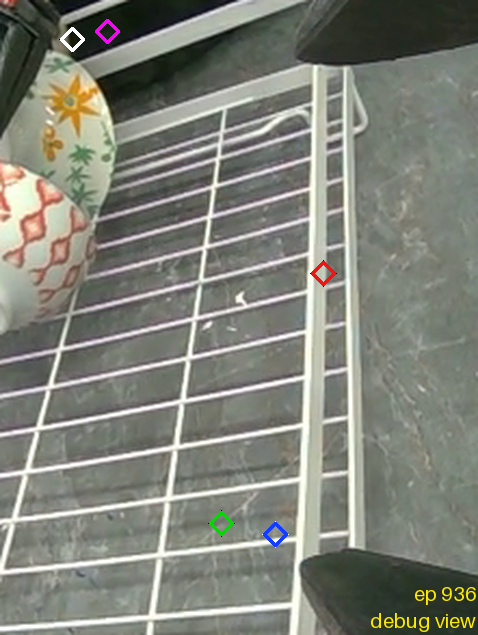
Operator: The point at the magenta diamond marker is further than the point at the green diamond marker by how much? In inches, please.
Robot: 9.9
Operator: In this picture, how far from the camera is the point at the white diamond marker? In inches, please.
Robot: 25.7
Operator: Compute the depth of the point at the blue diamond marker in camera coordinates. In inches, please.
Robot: 15.2
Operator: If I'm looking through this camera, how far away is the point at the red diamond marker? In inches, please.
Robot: 13.2
